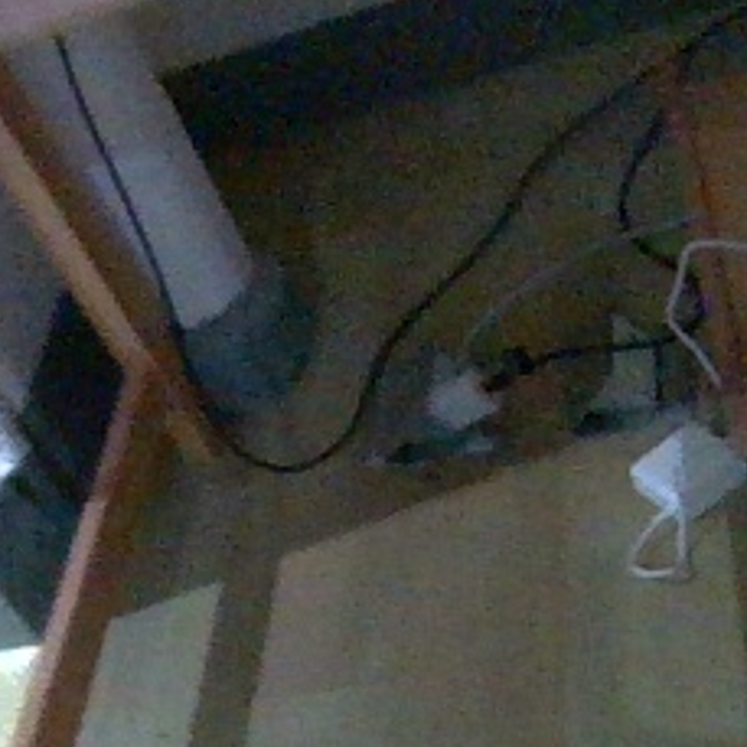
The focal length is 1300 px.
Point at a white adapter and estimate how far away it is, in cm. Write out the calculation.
Pixel: (693, 468)
Endpoints: (633, 571), (710, 435)
Size in the image = √((710 − 633)² + (571 − 435)²) = 156 px
Real size ≈ 11.4 cm
Depth = focal length × real size ÷ size in the image = 1300 × 11.4 ÷ 156 = 95.0 cm
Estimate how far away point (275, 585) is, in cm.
106.7
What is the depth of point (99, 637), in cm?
101.6
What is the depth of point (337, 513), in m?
1.093
